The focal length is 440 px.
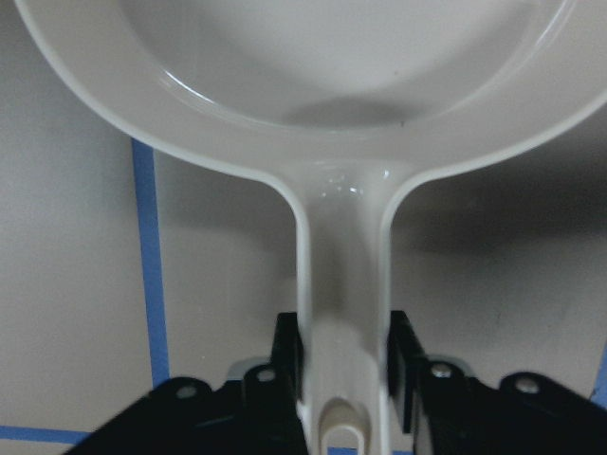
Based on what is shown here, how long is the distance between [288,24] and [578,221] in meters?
0.157

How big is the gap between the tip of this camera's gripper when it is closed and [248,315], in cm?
8.0

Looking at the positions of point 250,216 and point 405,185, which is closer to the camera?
point 405,185

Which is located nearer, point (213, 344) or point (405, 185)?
point (405, 185)

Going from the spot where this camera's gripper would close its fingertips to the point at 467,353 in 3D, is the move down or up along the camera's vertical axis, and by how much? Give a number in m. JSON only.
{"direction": "down", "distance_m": 0.027}

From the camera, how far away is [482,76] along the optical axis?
0.181m

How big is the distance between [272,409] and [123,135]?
15.9 cm

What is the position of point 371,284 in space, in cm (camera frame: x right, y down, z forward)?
(2.0, 2.0, 15.0)

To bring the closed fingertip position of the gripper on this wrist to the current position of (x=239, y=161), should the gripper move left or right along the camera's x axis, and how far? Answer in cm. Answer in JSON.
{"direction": "left", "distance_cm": 3.6}

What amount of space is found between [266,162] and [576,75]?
11.5cm

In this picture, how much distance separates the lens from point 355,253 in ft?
0.497

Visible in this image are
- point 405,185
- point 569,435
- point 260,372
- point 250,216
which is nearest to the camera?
point 569,435

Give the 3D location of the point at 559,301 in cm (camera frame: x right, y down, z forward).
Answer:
(12.2, 3.7, 21.8)

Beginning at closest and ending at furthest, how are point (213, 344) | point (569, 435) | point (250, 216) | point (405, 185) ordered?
point (569, 435)
point (405, 185)
point (250, 216)
point (213, 344)

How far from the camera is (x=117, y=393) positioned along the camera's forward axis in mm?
243

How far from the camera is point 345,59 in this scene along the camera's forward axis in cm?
17.9

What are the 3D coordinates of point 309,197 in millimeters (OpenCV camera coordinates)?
(-1, -10, 150)

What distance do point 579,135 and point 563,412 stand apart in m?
0.145

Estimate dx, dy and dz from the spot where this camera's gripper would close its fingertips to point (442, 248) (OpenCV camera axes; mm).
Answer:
(51, -28, 53)

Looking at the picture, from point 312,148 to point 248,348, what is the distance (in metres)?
0.116

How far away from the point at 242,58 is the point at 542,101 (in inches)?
4.54

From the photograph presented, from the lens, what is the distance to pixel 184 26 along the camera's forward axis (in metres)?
0.174

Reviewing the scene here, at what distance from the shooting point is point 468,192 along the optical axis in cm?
20.4

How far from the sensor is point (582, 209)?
20.5 cm

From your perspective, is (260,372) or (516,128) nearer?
(260,372)

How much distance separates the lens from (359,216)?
15.1cm

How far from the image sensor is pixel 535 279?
0.707 feet
